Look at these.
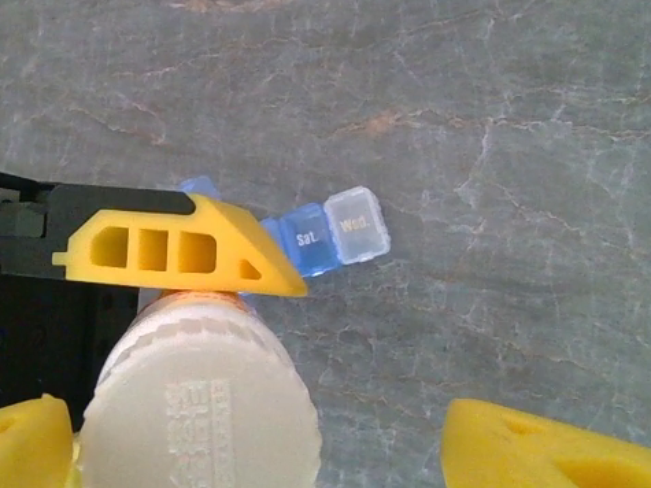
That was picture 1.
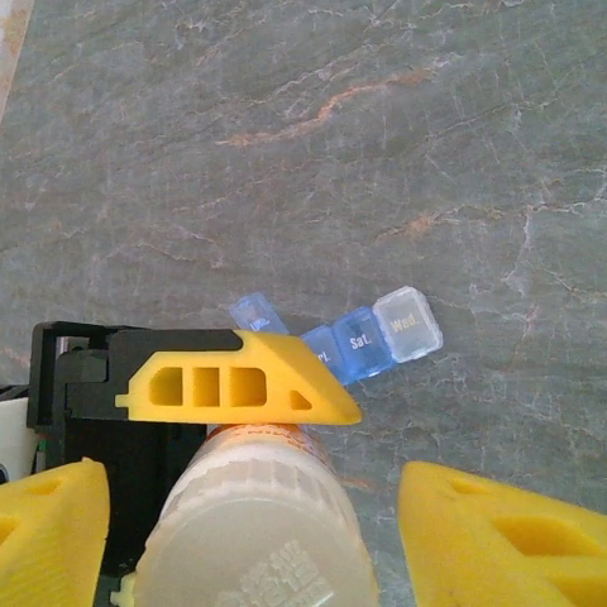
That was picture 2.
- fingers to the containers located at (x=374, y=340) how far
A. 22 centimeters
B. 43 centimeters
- A
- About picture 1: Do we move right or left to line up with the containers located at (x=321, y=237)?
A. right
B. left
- A
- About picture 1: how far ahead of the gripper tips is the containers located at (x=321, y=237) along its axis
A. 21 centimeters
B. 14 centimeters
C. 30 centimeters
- A
